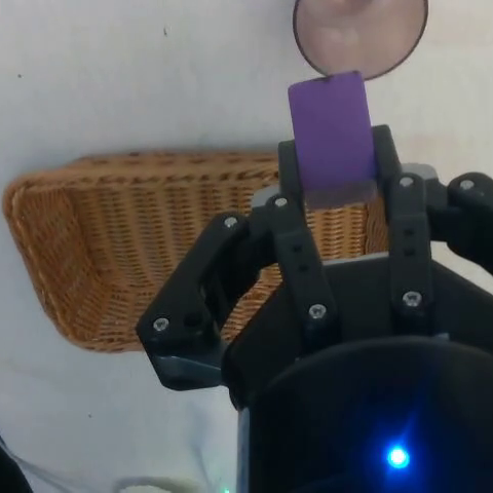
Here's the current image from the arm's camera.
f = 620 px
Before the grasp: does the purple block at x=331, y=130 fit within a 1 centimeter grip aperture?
No
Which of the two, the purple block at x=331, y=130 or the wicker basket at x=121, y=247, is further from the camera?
The wicker basket
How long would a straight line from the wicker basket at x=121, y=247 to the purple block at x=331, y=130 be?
14.2 inches
